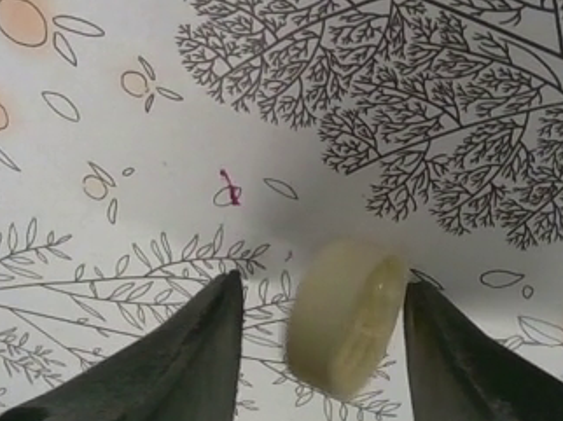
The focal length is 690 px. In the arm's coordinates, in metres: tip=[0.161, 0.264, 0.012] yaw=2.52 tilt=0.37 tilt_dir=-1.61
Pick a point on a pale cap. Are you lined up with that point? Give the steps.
Pale cap: pixel (350, 317)
Where the gripper would land: (322, 291)
Gap right in the picture ≈ 0.008 m
Gap up in the picture ≈ 0.004 m
Picture right, in the arm's axes = (cos(yaw), sin(yaw)) = (cos(2.52), sin(2.52)) = (-0.813, 0.582)
Picture up, in the arm's axes = (-sin(yaw), cos(yaw)) = (-0.582, -0.813)
Move = gap right × picture right + gap up × picture up = 0.008 × (-0.813, 0.582) + 0.004 × (-0.582, -0.813) = (-0.009, 0.001) m
Goal = tip + move = (0.161, 0.264) + (-0.009, 0.001) = (0.152, 0.265) m
Length of the move = √((-0.009)² + 0.001²) = 0.009 m
Lined up (within 0.02 m)? 0.009 < 0.02, so yes
